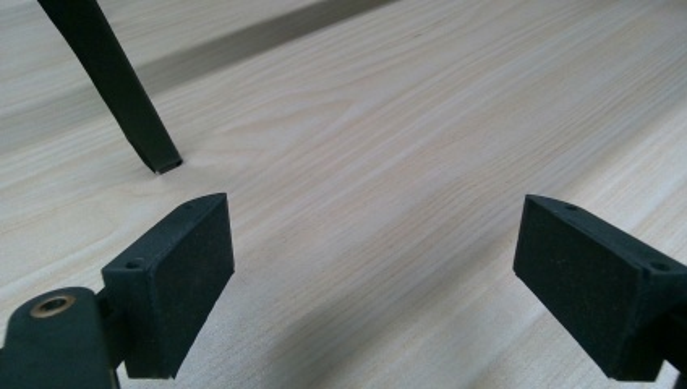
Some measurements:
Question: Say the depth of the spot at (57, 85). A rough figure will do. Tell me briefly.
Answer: In camera coordinates, the spot at (57, 85) has a depth of 272 millimeters.

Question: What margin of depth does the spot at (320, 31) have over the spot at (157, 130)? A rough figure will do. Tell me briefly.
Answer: The range offset of the spot at (320, 31) beyond the spot at (157, 130) is 133 millimeters.

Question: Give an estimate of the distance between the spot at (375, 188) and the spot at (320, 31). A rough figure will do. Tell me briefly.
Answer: The 3D distance between the spot at (375, 188) and the spot at (320, 31) comes to 193 millimeters.

